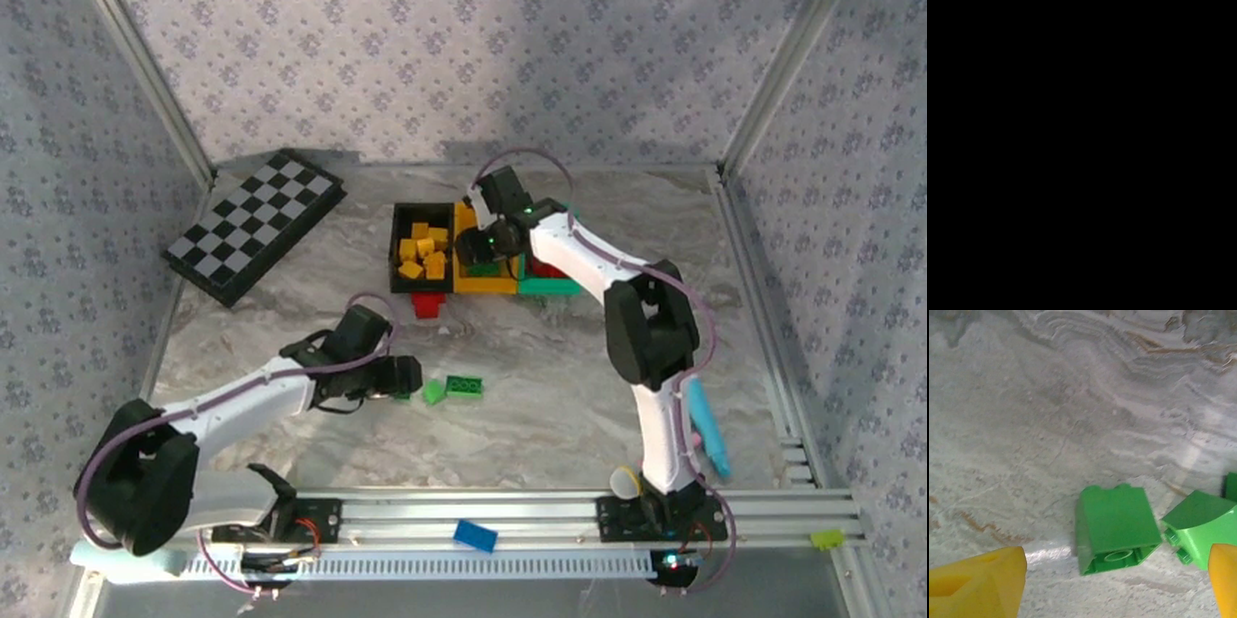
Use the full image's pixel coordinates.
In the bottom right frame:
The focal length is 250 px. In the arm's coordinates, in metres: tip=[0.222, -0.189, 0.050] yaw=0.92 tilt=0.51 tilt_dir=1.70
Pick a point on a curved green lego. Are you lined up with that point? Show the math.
Curved green lego: pixel (1205, 525)
Where the gripper would land: (1109, 551)
Offset right in the image ≈ 0.052 m
Offset up in the image ≈ 0.002 m
Image right, in the arm's axes = (cos(yaw), sin(yaw)) = (cos(0.92), sin(0.92)) = (0.606, 0.796)
Image up, in the arm's axes = (-sin(yaw), cos(yaw)) = (-0.796, 0.606)
Move = offset right × image right + offset up × image up = 0.052 × (0.606, 0.796) + 0.002 × (-0.796, 0.606) = (0.030, 0.043) m
New position = tip + move = (0.222, -0.189) + (0.030, 0.043) = (0.252, -0.146) m
Distance to move = √(0.030² + 0.043²) = 0.052 m
Lined up (within 0.02 m)? 0.052 ≥ 0.02, so no
